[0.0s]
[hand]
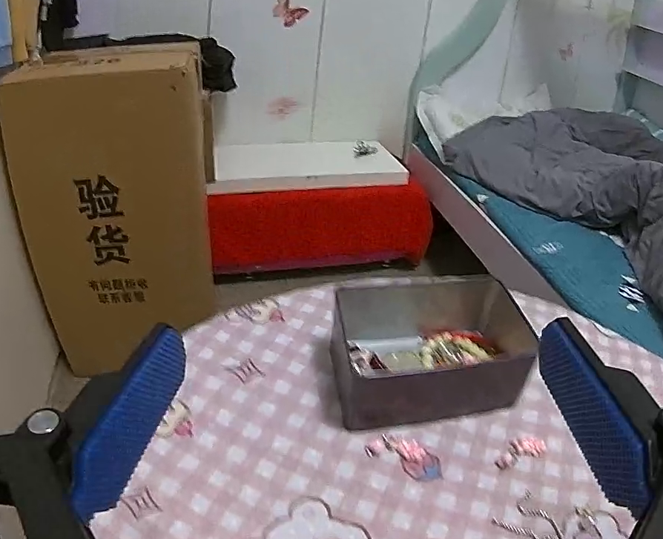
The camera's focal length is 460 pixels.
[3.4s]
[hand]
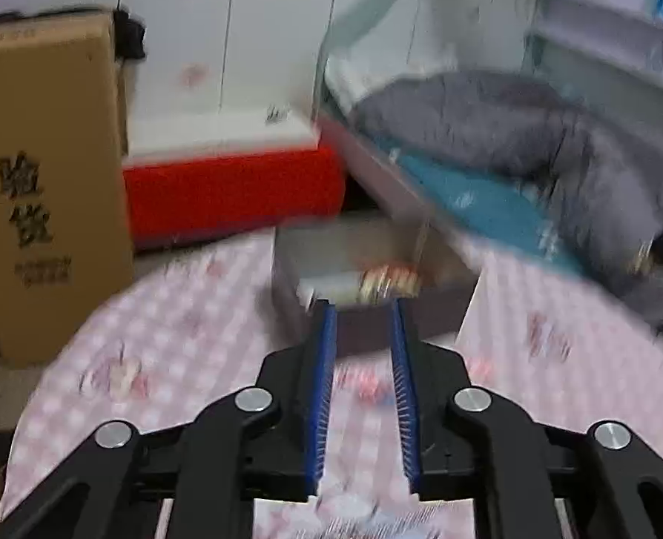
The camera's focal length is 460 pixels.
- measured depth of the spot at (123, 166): 123.2 centimetres.
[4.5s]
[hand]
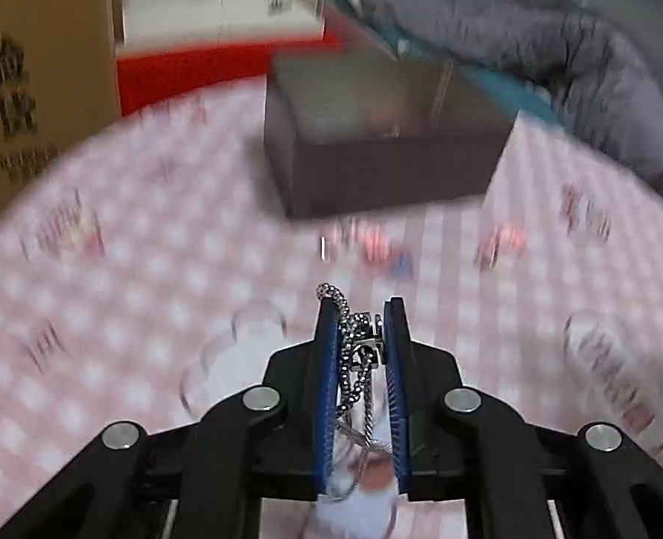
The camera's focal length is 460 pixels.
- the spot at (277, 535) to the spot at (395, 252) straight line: 17.2 centimetres.
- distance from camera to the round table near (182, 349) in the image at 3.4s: 34.3 centimetres.
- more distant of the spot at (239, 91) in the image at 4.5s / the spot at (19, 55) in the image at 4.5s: The spot at (19, 55) in the image at 4.5s.
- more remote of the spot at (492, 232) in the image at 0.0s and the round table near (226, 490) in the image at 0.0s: The spot at (492, 232) in the image at 0.0s.
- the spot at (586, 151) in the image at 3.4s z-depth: 104.0 centimetres.
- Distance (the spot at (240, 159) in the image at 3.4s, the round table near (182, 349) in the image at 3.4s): 112.8 centimetres.
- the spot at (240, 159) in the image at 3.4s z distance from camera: 138.2 centimetres.
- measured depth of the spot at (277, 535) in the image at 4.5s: 16.2 centimetres.
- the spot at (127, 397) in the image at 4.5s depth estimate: 19.0 centimetres.
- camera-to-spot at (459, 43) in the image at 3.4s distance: 182.5 centimetres.
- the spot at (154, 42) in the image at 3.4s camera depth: 134.5 centimetres.
